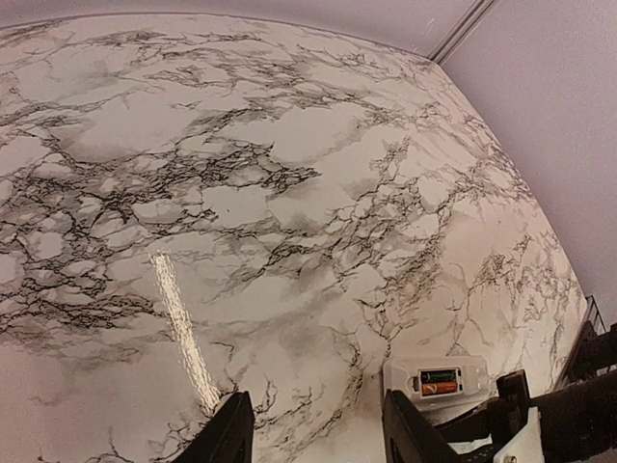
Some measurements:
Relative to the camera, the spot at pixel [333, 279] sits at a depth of 27.7 cm.
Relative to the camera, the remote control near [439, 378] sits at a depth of 25.0 cm.
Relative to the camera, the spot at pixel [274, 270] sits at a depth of 25.6 cm.
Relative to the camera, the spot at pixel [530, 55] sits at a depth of 56.4 cm.
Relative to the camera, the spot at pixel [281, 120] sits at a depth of 34.3 cm.
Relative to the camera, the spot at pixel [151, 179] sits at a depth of 24.2 cm.
